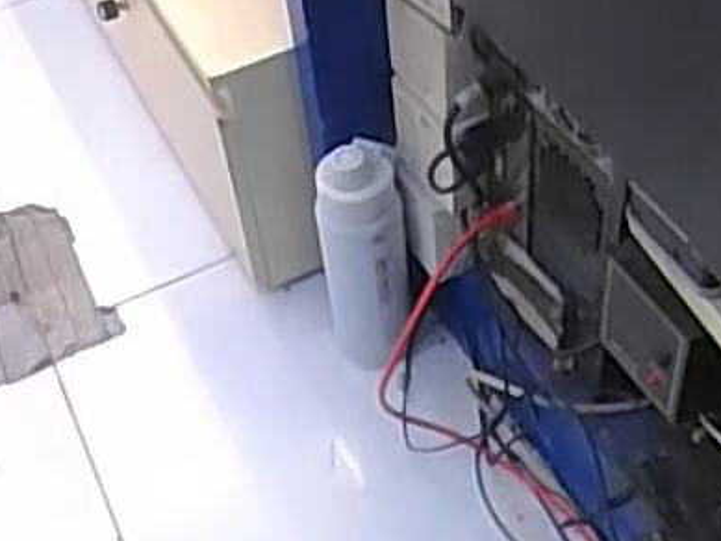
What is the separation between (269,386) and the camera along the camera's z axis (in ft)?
4.531

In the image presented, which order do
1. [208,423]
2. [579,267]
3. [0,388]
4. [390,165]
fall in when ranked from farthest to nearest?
[208,423] > [0,388] > [390,165] > [579,267]

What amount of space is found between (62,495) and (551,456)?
0.518 metres

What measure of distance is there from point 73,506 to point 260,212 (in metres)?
0.368

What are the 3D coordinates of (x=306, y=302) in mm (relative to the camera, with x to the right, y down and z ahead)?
(-60, 36, 1319)

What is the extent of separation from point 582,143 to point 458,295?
37.2 centimetres

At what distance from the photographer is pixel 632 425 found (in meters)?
1.007

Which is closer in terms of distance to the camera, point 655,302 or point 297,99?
point 655,302

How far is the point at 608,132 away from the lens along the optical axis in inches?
31.88

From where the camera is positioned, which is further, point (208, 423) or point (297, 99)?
point (208, 423)

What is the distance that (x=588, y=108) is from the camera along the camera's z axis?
0.832 m

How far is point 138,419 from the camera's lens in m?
1.382

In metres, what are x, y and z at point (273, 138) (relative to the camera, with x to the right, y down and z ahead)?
(-0.086, -0.132, 1.175)

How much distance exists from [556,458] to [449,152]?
31.9 centimetres

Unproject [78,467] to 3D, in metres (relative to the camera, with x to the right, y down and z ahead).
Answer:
(-0.295, 0.207, 1.246)

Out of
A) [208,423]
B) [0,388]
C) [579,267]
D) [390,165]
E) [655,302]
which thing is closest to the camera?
[655,302]

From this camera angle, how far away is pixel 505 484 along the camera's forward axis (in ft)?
3.662

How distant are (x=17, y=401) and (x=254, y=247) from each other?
11.76 inches

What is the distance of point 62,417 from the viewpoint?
1.253 m

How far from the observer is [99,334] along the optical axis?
1296 millimetres

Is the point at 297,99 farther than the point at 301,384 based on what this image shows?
No

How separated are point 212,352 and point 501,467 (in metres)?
0.397

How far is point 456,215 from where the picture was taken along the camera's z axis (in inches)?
41.46
